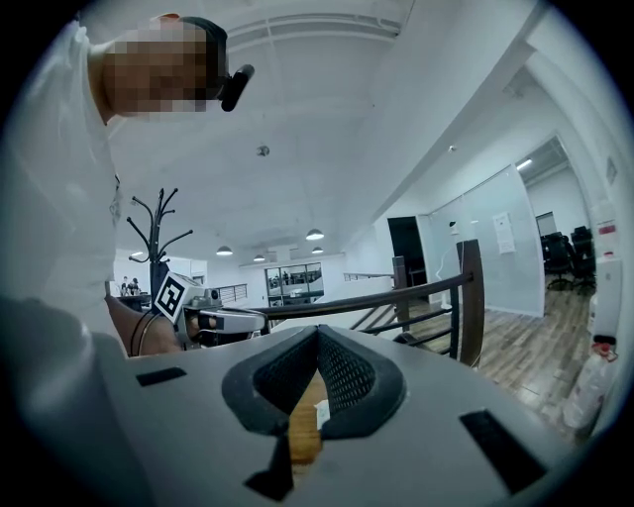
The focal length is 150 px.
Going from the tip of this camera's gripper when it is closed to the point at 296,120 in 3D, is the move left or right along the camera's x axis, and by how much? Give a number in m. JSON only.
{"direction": "left", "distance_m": 0.337}

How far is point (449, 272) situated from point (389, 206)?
95.79 inches

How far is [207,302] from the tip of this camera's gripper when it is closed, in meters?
0.224

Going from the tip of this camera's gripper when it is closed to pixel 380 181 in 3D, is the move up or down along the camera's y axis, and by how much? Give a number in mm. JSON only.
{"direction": "up", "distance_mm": 1225}

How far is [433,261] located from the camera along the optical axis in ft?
11.229

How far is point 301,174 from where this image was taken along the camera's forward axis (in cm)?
343.1

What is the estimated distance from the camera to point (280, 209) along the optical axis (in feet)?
15.860

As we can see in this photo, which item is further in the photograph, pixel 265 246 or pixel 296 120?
pixel 265 246

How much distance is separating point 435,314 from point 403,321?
27.1cm

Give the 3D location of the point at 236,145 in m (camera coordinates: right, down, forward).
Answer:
(-1.512, -2.008, 2.227)

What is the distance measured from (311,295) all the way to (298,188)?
497.8 centimetres

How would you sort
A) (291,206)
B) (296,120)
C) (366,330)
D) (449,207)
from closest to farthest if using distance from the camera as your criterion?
(366,330) < (296,120) < (449,207) < (291,206)

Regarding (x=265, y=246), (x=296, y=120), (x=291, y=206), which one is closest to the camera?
(x=296, y=120)

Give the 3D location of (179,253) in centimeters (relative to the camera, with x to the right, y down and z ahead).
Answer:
(-483.9, 4.7, 415.9)

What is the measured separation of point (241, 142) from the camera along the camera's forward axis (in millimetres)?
2190

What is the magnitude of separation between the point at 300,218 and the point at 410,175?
4.497 meters

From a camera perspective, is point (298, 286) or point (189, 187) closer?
point (189, 187)

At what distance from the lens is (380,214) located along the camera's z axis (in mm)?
2822

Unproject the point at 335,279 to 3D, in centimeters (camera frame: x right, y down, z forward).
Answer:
(86.9, 131.8, 713.8)

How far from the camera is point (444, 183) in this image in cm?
271.5

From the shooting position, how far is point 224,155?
2390 millimetres

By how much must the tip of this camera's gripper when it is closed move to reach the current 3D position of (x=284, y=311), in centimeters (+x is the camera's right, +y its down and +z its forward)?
(-19.9, 31.9, 79.0)

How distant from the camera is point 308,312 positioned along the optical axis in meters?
0.891

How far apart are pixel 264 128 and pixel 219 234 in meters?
4.859

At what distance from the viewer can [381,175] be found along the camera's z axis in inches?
84.31

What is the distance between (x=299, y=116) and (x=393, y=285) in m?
3.287

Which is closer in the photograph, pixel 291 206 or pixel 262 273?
pixel 291 206
